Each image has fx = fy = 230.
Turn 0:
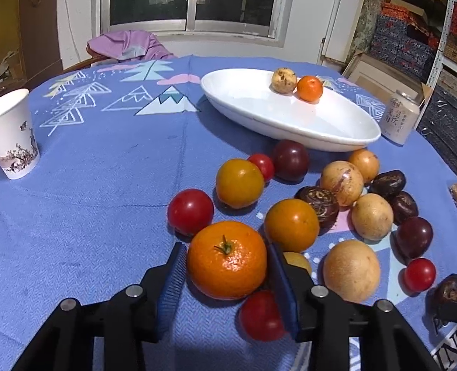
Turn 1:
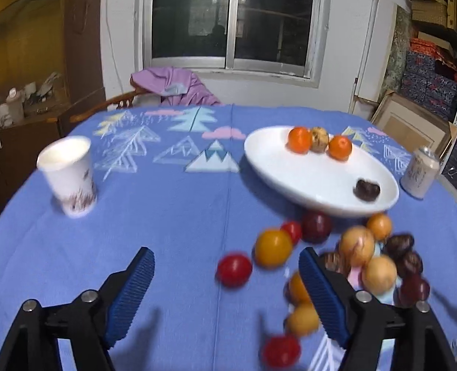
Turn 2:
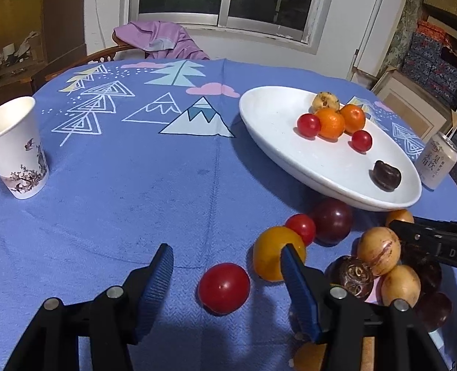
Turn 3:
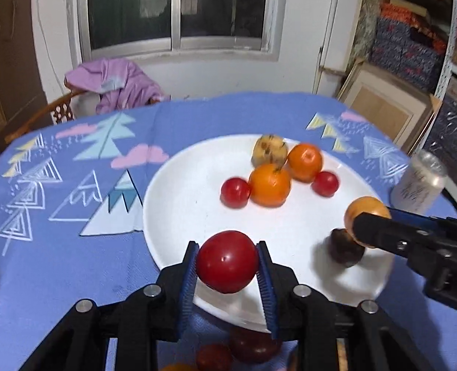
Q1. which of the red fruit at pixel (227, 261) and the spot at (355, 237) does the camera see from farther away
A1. the spot at (355, 237)

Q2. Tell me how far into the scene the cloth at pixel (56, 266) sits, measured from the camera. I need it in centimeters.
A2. 17.7 cm

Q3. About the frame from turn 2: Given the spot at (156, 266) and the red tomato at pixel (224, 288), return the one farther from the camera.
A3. the red tomato at pixel (224, 288)

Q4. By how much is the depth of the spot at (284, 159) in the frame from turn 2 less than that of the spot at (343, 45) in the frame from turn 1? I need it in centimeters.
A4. 95.4 cm

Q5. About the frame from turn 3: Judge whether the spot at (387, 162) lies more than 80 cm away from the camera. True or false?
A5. false

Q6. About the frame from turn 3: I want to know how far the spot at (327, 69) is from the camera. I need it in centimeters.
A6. 122.7 cm

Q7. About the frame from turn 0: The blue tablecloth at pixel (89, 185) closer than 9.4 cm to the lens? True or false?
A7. false

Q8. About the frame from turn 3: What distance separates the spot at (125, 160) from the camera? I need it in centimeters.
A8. 30.5 cm

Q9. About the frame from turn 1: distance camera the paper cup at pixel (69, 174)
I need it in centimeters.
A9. 21.1 cm

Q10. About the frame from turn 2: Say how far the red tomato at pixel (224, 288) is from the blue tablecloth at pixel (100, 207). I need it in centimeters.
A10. 12.7 cm

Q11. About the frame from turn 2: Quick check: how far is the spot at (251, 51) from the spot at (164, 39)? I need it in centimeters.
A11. 55.1 cm

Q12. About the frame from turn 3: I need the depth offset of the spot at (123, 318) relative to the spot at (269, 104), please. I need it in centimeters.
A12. -41.0 cm

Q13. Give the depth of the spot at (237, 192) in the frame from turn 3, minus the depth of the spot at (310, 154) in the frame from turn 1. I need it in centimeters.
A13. -17.5 cm

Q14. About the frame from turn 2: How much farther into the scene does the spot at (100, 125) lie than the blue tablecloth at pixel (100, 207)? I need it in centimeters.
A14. 8.2 cm

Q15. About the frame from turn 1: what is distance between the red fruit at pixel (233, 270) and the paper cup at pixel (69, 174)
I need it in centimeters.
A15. 20.5 cm

